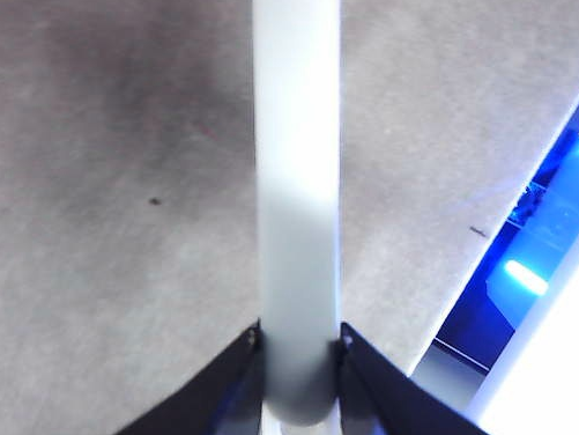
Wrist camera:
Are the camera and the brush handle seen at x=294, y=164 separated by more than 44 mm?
Yes

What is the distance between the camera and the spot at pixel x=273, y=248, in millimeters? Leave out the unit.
112

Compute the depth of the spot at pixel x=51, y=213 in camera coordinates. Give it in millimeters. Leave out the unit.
269

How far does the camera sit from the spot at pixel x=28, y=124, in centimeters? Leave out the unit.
27.0

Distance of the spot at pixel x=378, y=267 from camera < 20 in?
Yes

